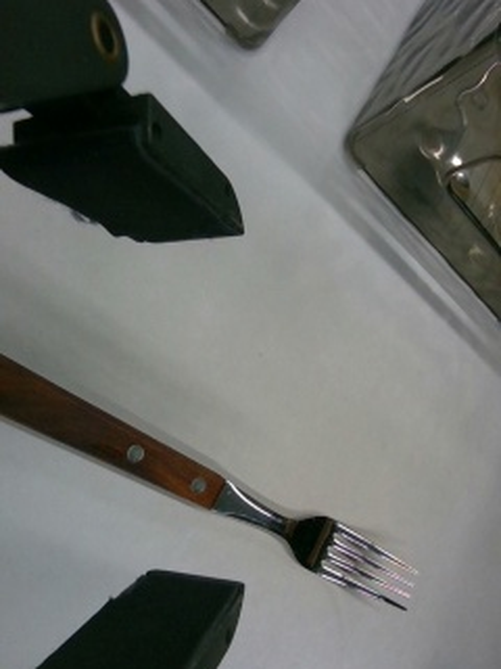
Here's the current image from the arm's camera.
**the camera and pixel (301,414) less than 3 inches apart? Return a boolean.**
false

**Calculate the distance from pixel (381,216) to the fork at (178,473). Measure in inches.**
5.9 inches

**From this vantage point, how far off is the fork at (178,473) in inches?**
6.3 inches

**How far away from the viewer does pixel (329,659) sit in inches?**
7.7 inches

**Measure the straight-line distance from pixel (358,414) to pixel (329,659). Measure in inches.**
4.5 inches

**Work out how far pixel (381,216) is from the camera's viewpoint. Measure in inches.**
8.7 inches

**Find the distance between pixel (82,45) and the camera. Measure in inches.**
2.4 inches

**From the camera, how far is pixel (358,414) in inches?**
8.3 inches

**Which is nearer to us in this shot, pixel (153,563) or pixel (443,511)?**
pixel (153,563)

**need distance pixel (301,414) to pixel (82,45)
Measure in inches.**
6.2 inches

